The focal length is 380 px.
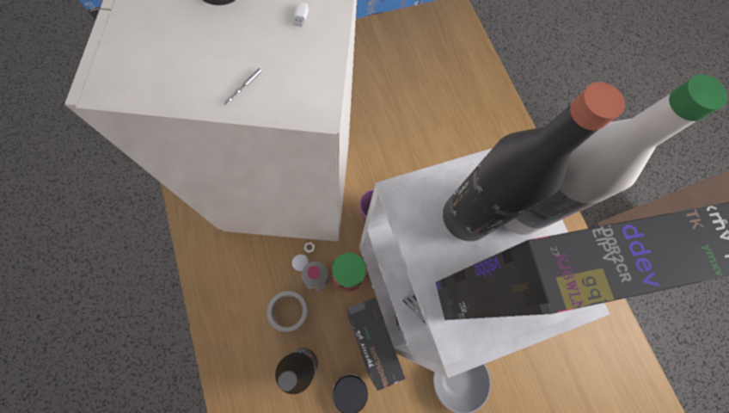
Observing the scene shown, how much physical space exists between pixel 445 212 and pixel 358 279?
0.414 m

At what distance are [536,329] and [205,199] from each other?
0.625 metres

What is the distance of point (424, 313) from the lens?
51.2cm

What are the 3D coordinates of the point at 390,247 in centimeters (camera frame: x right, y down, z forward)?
(5.4, 8.4, 77.7)

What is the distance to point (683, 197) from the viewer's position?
138.8cm

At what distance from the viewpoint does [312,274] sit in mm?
863

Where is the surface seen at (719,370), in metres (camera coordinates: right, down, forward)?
(1.571, 0.724, 1.666)

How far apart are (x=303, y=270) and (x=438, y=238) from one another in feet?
1.464

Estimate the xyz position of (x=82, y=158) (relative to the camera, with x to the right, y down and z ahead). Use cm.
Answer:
(-132.3, -22.4, 176.6)

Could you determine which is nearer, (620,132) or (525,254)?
(525,254)

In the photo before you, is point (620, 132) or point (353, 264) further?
point (353, 264)

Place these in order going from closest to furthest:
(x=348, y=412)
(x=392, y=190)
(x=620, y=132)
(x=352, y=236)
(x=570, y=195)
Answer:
1. (x=620, y=132)
2. (x=570, y=195)
3. (x=392, y=190)
4. (x=348, y=412)
5. (x=352, y=236)

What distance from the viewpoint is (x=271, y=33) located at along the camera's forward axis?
0.493 m

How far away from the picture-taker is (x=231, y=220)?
89.8 cm

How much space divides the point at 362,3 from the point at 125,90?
0.953 metres

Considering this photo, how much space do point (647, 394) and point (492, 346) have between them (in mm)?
773

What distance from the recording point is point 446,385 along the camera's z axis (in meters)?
0.932

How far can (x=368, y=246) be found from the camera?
3.201 feet

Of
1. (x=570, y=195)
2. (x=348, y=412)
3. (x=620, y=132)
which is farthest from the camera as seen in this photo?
(x=348, y=412)

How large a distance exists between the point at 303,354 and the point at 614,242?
0.653 m

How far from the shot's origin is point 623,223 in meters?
0.277

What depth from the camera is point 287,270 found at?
994 millimetres

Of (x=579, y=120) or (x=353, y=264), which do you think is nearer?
(x=579, y=120)
